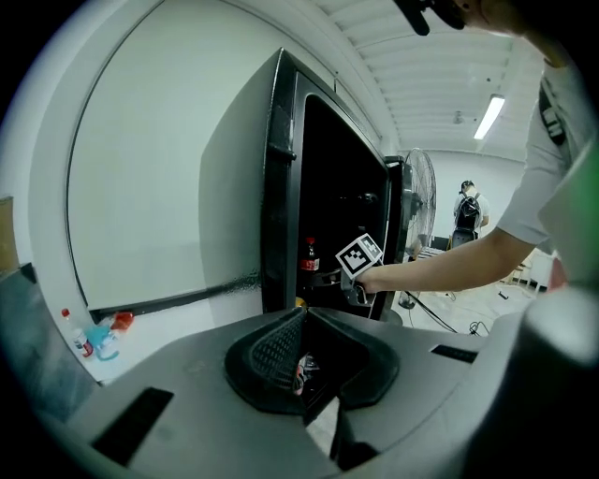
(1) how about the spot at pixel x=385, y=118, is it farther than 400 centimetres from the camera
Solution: No
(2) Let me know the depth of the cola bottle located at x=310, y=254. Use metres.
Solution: ~0.402 metres
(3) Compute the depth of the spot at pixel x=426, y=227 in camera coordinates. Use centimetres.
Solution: ~83.8 centimetres
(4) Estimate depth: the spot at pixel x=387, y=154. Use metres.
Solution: ~2.182 metres
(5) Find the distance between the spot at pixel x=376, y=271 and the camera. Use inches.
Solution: ~11.4 inches
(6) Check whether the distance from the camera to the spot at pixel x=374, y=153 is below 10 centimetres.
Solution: No
